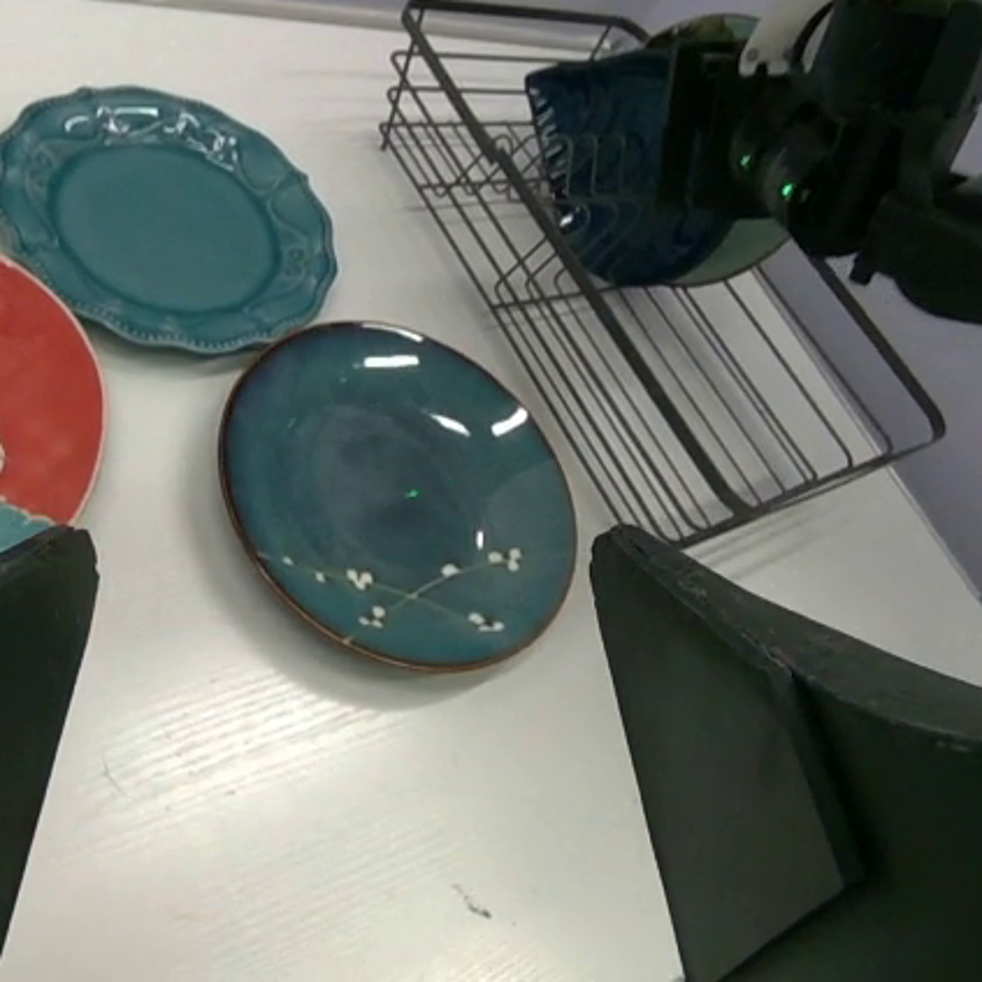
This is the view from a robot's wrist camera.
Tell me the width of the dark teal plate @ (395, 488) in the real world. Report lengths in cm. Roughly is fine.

21

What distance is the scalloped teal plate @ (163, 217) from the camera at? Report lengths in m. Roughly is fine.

0.54

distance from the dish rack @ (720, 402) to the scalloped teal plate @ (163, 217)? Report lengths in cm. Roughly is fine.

43

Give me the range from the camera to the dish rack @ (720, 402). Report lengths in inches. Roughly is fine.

27

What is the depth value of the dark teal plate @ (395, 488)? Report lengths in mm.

510

